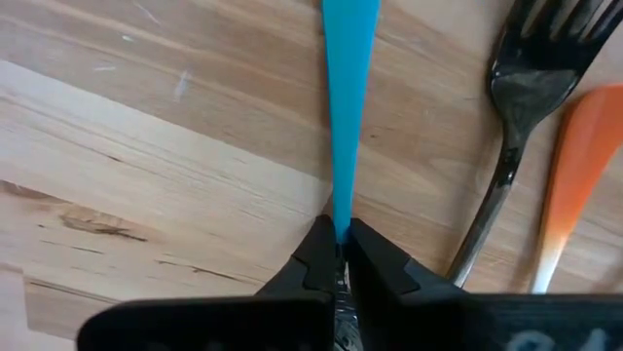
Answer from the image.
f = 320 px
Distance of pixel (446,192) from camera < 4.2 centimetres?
Nope.
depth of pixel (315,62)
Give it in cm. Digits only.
8.1
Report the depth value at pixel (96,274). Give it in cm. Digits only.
12.1
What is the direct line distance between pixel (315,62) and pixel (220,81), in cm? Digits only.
2.6
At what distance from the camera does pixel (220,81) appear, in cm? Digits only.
8.4
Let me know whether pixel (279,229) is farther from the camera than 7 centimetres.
Yep.
